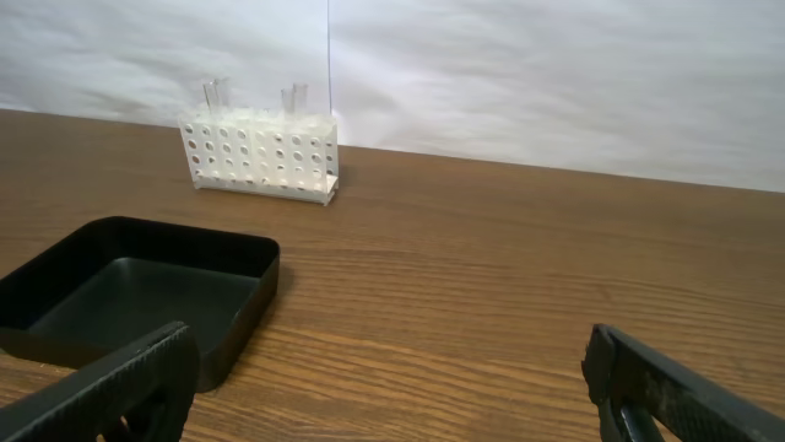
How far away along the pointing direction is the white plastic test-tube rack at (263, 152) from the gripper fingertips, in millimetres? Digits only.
382
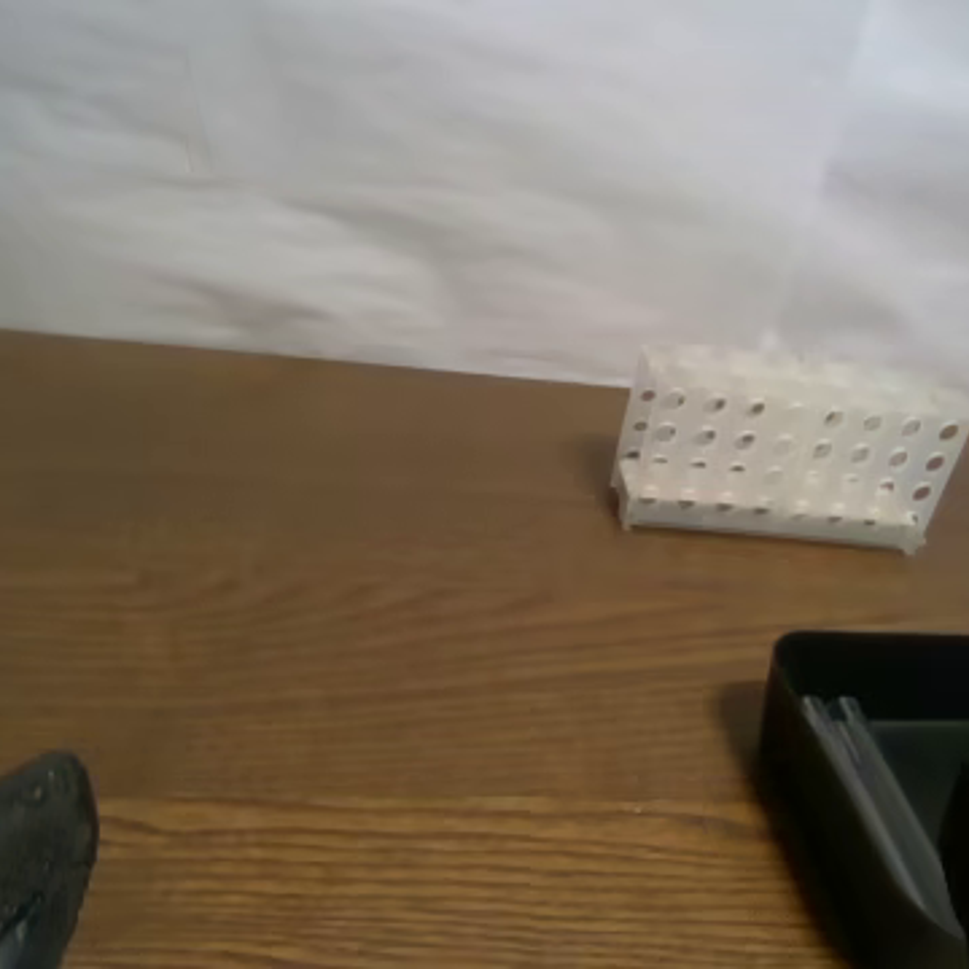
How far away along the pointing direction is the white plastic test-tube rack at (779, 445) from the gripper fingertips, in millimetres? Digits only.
384
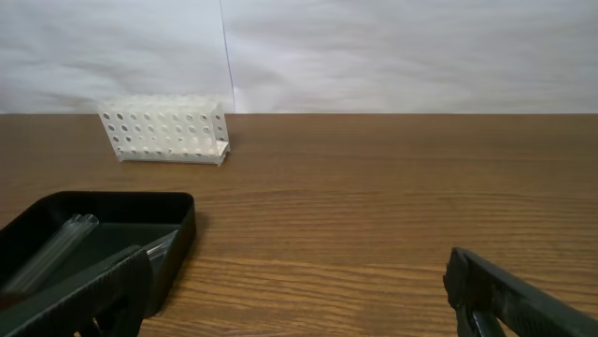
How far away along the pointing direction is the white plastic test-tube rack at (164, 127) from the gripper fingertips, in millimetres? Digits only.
363
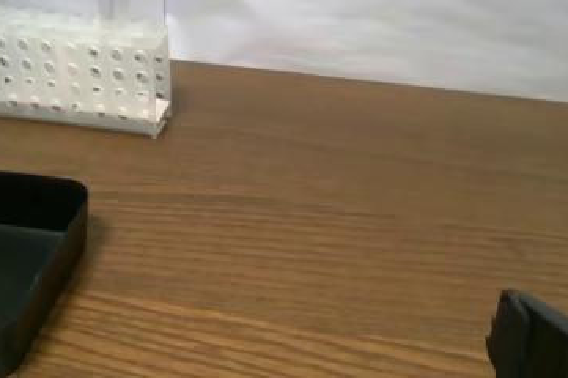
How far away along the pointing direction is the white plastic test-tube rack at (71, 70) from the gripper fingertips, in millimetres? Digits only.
382
